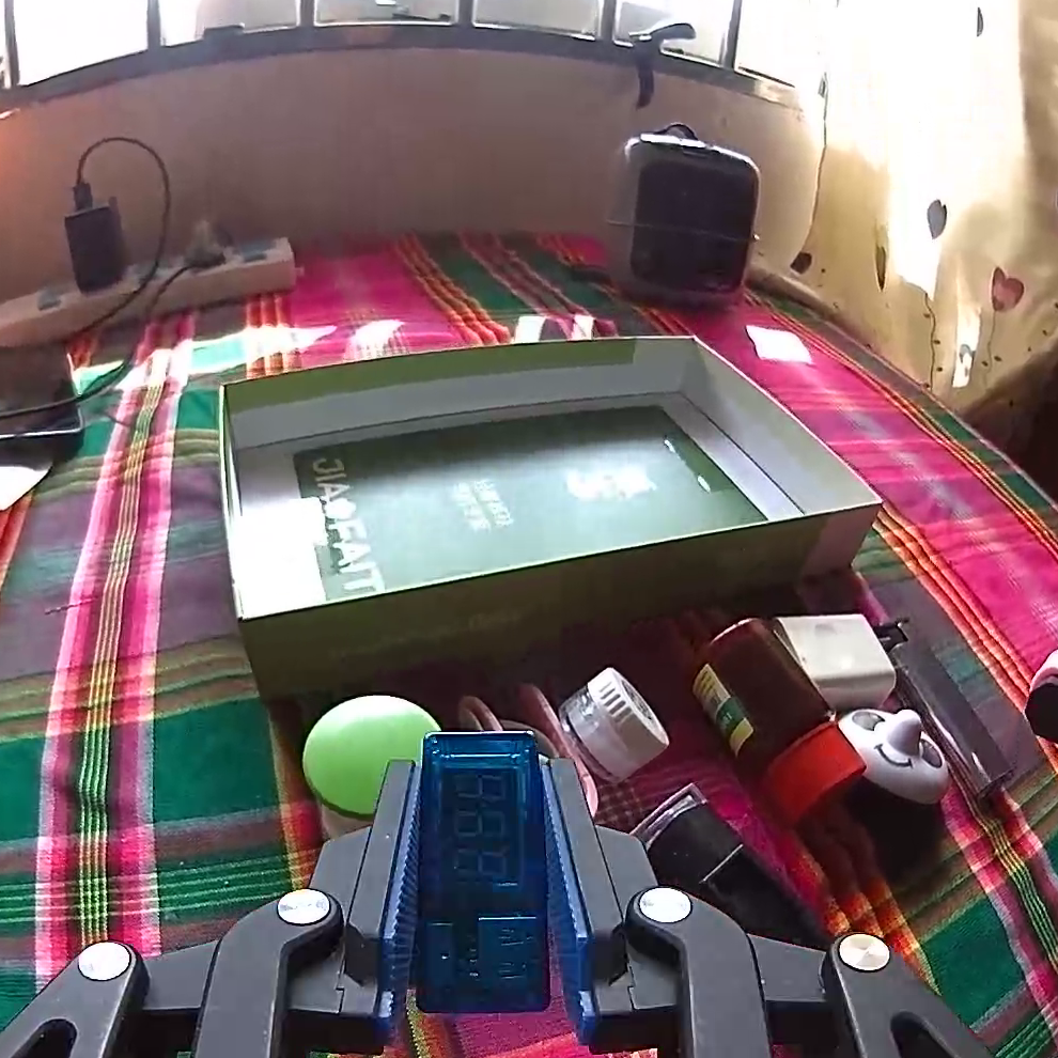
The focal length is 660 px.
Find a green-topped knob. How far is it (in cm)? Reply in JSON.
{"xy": [359, 744], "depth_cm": 15.1}
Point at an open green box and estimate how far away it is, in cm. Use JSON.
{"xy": [562, 588], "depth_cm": 19.7}
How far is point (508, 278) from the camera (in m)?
0.478
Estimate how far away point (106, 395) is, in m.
0.325
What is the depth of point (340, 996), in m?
0.064
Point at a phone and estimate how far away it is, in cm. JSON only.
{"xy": [15, 403], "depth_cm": 28.2}
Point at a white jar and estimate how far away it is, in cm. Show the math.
Position in the image: (613, 727)
Edges: (582, 687), (643, 767)
Size in the image = √((643 − 582)² + (767 − 687)²) = 101 px
Actual size ≈ 2.7 cm
Depth = focal length × actual size ÷ size in the image = 660 × 2.7 ÷ 101 = 17.6 cm
